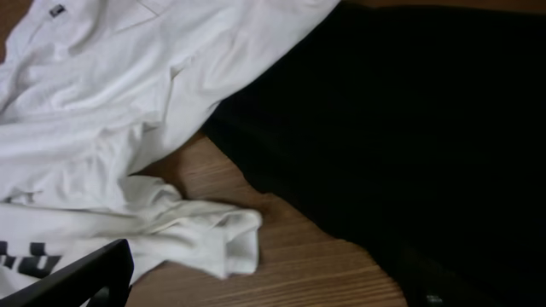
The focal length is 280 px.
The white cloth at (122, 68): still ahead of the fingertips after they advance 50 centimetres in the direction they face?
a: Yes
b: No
b
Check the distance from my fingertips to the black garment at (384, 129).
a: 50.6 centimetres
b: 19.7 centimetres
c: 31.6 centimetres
b
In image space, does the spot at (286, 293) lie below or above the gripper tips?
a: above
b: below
b
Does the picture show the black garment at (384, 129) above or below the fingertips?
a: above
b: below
a
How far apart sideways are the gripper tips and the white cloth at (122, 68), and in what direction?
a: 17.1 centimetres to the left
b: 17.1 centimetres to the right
a
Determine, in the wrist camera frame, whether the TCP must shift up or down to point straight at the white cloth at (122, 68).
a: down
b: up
b
